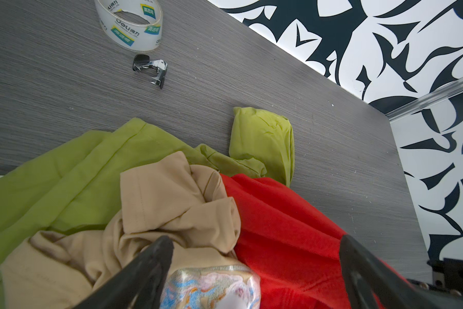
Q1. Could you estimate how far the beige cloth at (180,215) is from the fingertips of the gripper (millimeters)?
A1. That's about 112 millimeters.

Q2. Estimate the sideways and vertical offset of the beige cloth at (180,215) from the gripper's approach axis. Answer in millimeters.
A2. You'd move 73 millimeters to the left and 49 millimeters down.

